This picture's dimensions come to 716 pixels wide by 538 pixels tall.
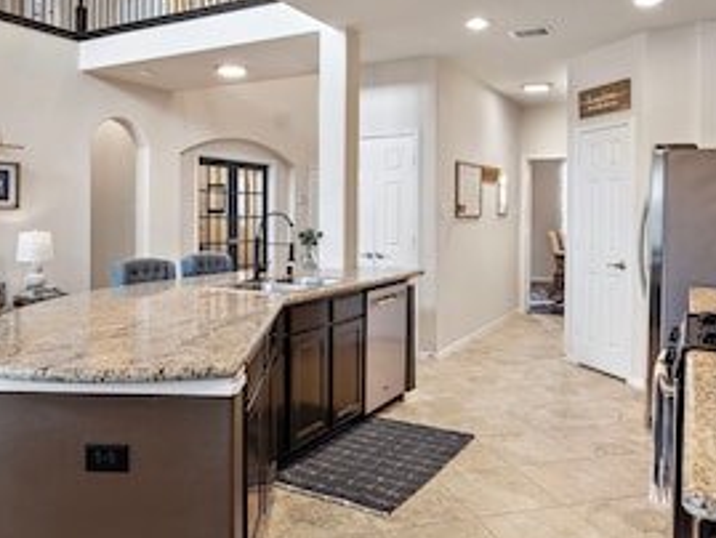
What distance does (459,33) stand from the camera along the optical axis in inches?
194

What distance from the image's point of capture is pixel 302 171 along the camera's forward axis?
8913 millimetres

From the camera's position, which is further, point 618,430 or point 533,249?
point 533,249

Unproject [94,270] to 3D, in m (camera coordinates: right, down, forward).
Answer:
(-2.89, -0.02, 7.44)

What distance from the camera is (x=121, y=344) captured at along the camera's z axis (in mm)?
2148

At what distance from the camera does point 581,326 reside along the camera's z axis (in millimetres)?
5948

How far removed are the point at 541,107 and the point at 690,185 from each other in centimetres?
491

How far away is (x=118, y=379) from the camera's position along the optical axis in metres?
1.83

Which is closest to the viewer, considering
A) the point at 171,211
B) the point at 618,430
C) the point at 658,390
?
the point at 658,390

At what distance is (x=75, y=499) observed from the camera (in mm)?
1974

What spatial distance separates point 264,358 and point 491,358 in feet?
12.7

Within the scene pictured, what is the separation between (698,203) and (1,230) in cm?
520

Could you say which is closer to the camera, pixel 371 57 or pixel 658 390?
pixel 658 390

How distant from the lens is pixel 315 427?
3.71 metres

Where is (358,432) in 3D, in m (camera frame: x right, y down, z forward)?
(-0.01, 0.92, 4.11)

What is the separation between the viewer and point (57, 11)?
6393 millimetres

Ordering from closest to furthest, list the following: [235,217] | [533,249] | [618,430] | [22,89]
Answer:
[618,430] < [22,89] < [235,217] < [533,249]

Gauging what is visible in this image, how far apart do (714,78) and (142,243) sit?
5213 millimetres

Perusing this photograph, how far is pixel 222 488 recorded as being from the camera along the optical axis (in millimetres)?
1971

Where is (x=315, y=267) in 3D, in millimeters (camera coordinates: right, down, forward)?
(-299, -33, 4642)

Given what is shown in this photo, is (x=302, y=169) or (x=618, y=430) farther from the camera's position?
(x=302, y=169)

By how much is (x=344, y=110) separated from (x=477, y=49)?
150 centimetres

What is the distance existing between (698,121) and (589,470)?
8.87 feet
